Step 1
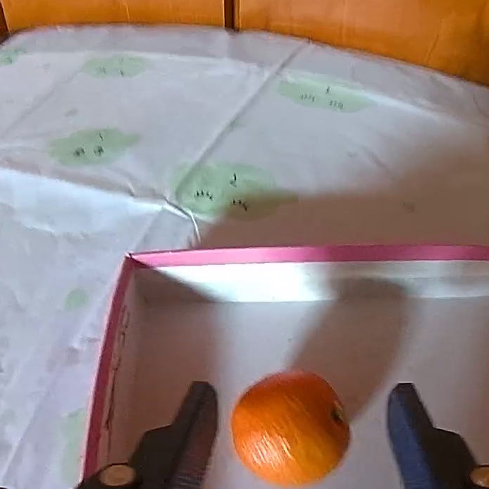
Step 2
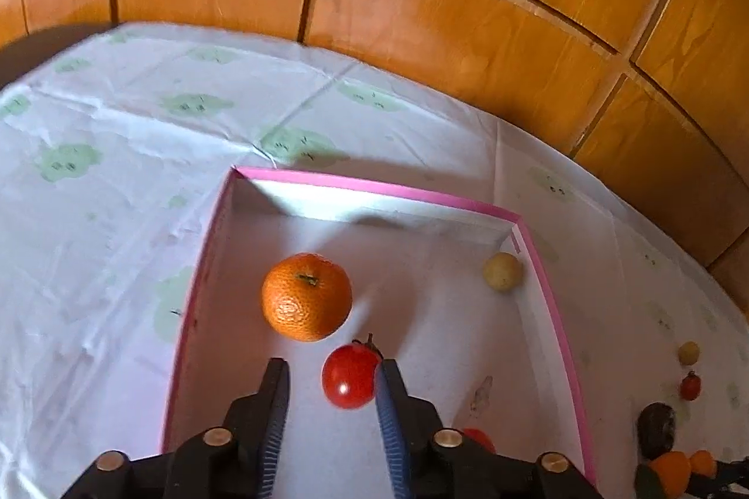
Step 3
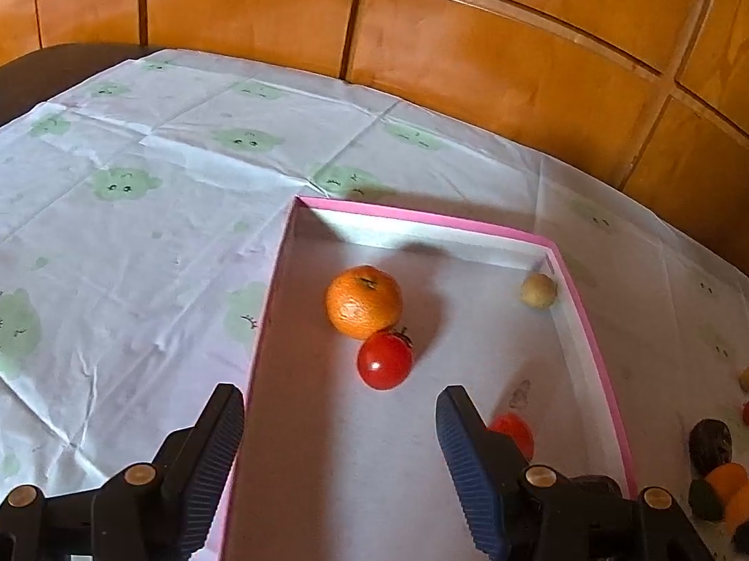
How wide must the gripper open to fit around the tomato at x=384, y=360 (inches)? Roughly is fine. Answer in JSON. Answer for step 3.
{"estimate_in": 1}
